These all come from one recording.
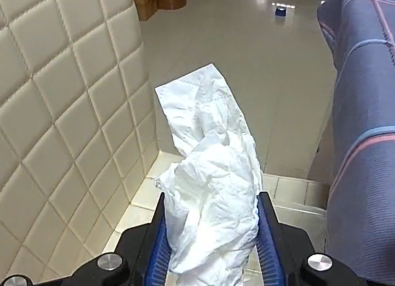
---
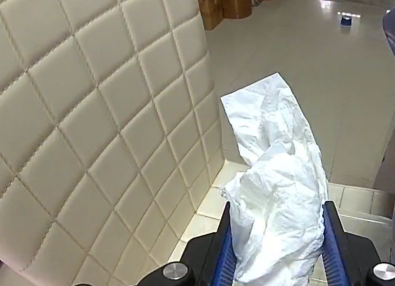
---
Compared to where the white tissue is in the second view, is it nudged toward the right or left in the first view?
left

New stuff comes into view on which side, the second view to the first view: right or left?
right

